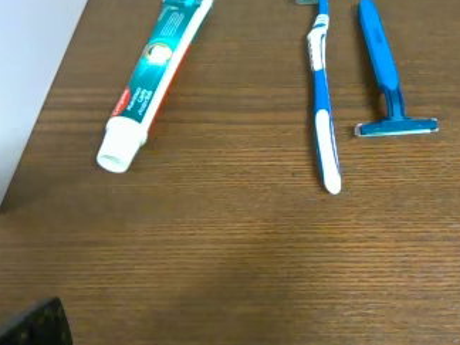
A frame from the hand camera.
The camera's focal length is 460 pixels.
What distance is the toothpaste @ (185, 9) from the robot's fingertips, in millimetres? Something like 263 mm.
